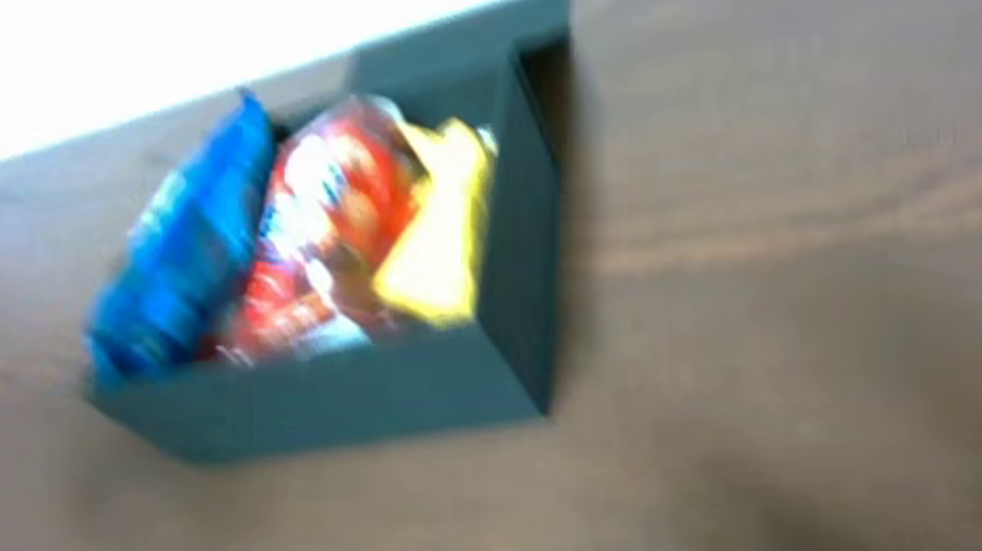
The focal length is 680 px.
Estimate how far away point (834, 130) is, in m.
0.352
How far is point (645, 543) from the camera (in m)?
0.262
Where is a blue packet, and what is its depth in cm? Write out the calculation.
Position in the image: (164, 304)
Edge pixels: (139, 221), (246, 273)
Size in pixels = sqrt((246 - 139)^2 + (273 - 221)^2) = 119 px
True size: about 5.6 cm
Depth = focal length * true size / size in pixels = 680 * 5.6 / 119 = 32.0 cm
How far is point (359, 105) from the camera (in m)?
0.350
